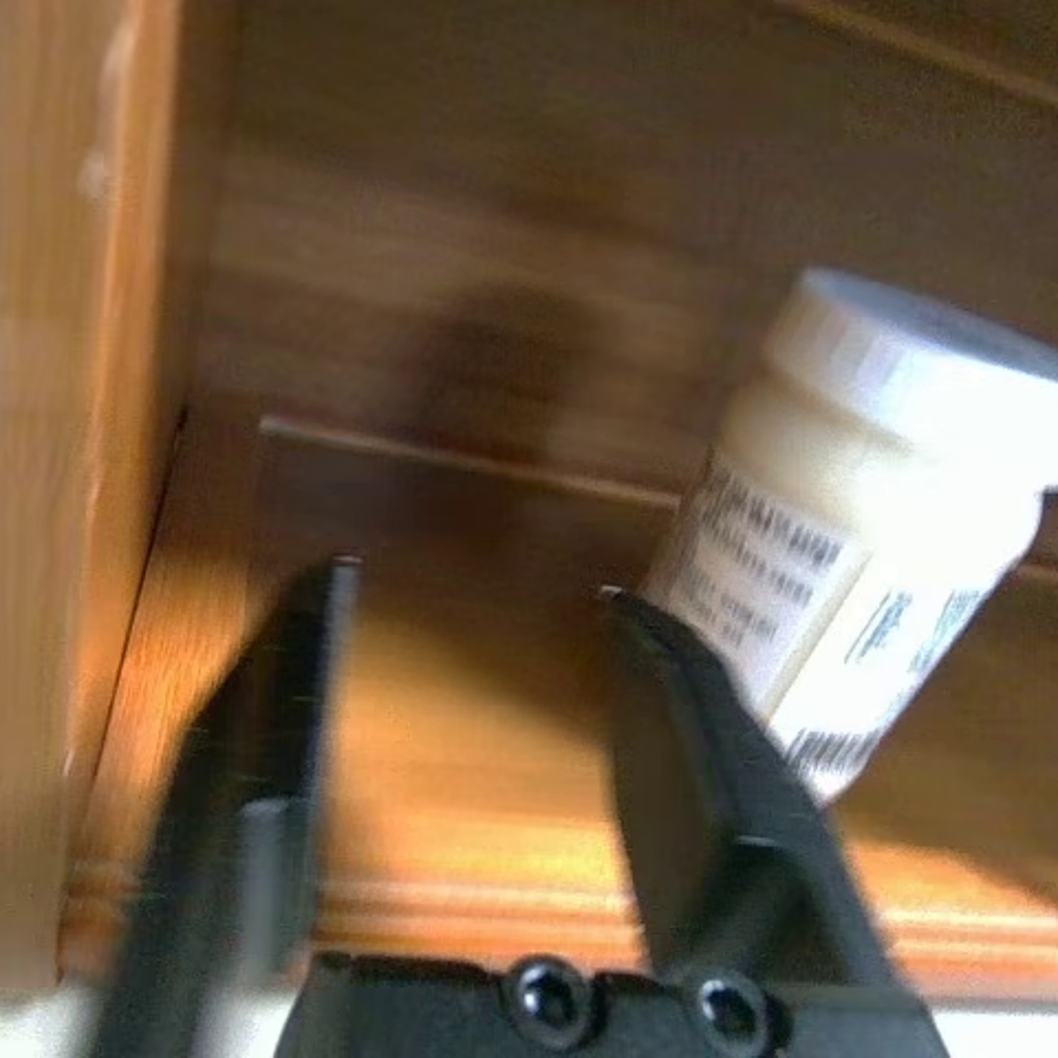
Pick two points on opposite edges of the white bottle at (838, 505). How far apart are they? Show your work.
Real size ~ 4.9 cm
Endpoints: (721, 427), (980, 599)
Size in the image = sqrt((980 - 721)**2 + (599 - 427)**2) = 311 px
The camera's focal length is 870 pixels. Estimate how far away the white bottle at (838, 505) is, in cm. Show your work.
Distance = focal length * real size / size in the image = 870 * 4.9 / 311 = 13.7 cm
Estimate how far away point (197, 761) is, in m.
0.07
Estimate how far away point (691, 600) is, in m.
0.15
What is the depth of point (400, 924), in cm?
11.5
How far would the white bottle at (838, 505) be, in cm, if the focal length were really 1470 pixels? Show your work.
Distance = focal length * real size / size in the image = 1470 * 4.9 / 311 = 23.2 cm
